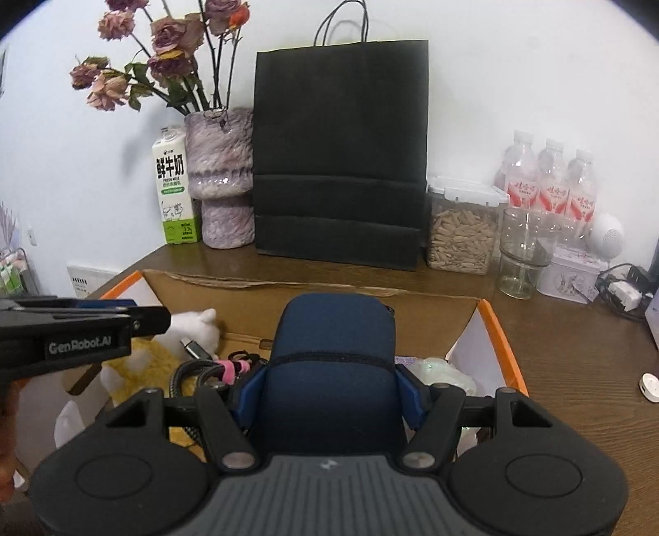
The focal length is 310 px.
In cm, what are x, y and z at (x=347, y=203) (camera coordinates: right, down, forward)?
(2.3, -13.1, 41.3)

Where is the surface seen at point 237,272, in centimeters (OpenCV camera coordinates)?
(-13.6, -3.7, 43.3)

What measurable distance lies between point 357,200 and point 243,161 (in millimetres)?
196

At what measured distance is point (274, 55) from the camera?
0.334 m

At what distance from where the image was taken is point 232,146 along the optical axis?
418 mm

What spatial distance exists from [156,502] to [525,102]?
58.2 cm

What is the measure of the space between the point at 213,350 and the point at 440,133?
0.451 metres

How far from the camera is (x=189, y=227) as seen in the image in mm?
529

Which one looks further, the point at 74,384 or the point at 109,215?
the point at 109,215

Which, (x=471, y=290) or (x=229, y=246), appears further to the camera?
(x=229, y=246)

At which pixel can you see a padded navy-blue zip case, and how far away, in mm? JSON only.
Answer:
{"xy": [334, 351], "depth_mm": 132}

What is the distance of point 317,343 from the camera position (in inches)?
5.32

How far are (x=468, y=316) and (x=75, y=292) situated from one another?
1.369m

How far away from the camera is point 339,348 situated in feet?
0.437

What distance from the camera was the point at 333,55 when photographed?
316mm

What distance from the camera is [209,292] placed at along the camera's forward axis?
27.2cm

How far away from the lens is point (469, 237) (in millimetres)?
392

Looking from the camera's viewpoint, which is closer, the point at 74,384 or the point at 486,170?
the point at 74,384
